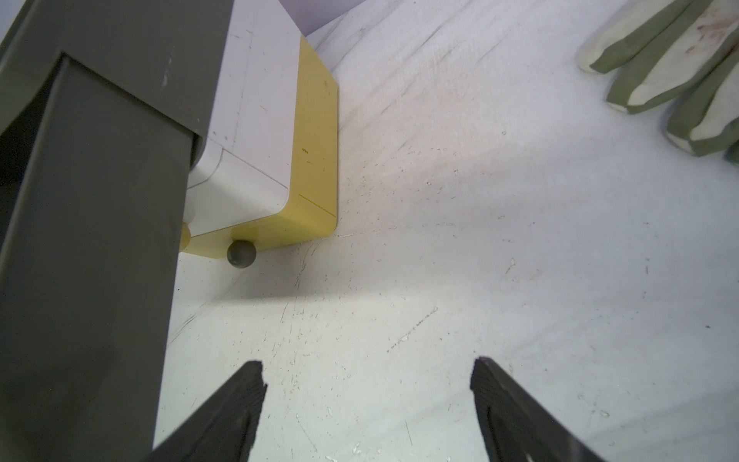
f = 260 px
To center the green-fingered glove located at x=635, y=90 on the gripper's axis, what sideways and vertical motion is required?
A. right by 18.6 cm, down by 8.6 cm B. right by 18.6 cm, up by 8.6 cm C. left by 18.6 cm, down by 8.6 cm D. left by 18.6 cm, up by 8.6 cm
B
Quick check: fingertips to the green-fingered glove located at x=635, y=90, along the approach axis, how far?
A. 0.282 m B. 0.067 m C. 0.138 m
C
